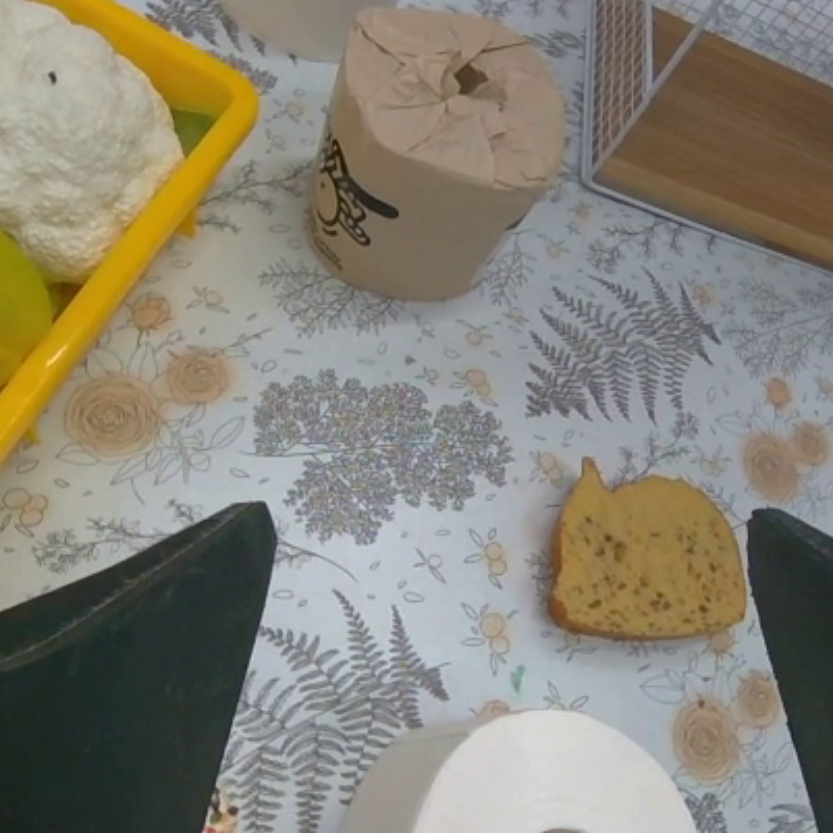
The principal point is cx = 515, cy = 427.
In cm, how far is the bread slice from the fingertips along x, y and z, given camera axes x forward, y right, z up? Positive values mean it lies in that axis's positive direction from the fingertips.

(26.2, 6.9, -5.2)

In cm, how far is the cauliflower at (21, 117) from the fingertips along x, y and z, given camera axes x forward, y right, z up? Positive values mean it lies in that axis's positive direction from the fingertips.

(15.4, -18.5, 13.5)

